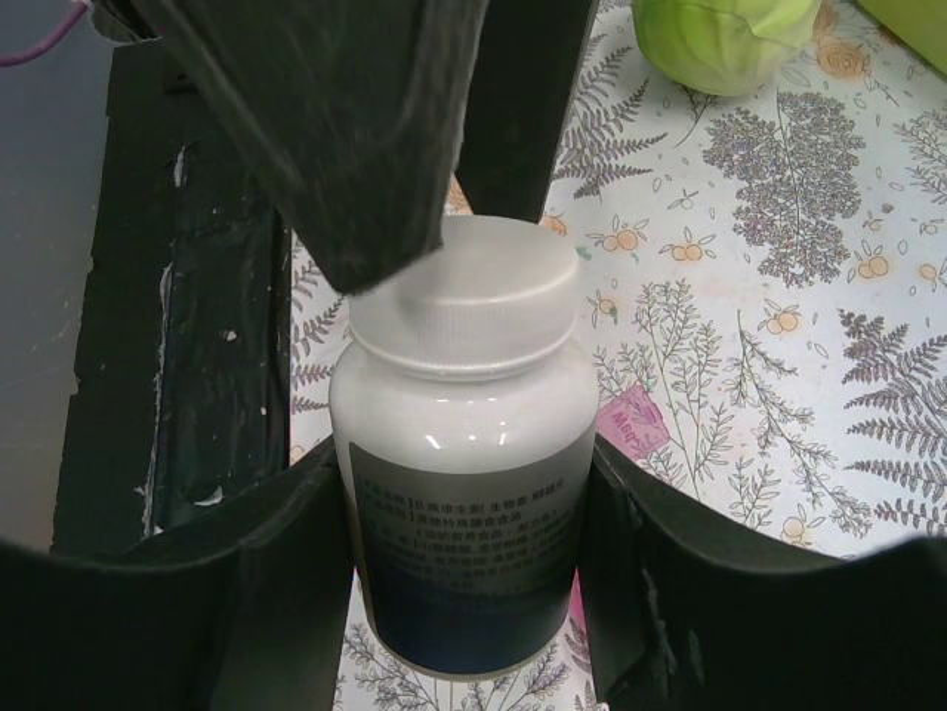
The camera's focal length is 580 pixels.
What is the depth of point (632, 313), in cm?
31.3
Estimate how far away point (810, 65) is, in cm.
35.3
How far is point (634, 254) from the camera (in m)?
0.325
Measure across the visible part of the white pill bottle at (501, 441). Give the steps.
Actual span ≈ 4.6 cm
Edges: (340, 467), (593, 427)
Span in the image = √((593 − 340)² + (467 − 427)²) = 256 px
